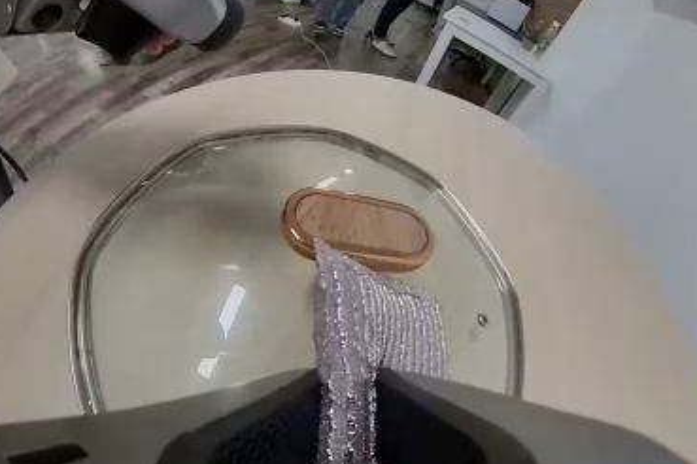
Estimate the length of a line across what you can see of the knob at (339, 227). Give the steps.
Real size ~ 7.7 cm
Opposite edges: (281, 217), (434, 244)
Size in pixels = sqrt((434 - 281)**2 + (244 - 217)**2) = 155 px
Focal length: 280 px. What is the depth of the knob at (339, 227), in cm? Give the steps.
Distance = focal length * real size / size in pixels = 280 * 7.7 / 155 = 13.9 cm
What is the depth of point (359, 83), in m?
0.385
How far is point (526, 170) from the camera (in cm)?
40.8
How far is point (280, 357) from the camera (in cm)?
15.5
